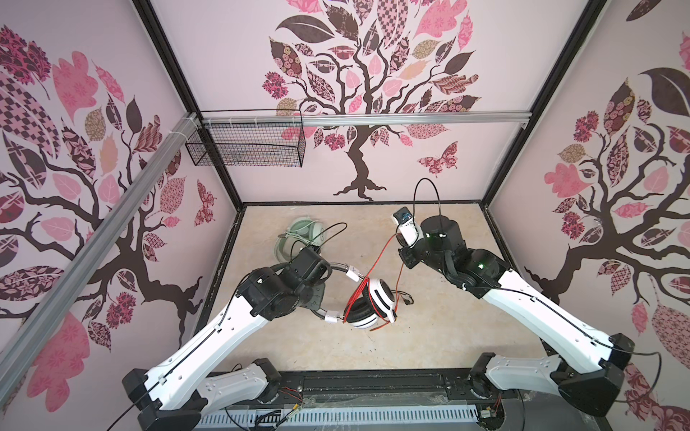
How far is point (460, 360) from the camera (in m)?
0.808
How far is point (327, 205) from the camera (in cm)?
123.0
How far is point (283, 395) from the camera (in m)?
0.741
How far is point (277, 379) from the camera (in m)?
0.662
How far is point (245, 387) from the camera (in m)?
0.575
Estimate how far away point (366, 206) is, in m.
1.250
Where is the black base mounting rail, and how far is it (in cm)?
(326, 388), 76.9 cm
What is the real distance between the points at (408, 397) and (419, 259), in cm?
43.5
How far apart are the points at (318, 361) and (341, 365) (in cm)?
7.4
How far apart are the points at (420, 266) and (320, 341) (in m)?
0.461
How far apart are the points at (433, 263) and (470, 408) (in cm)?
49.0
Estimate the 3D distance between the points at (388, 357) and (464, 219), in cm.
69.7
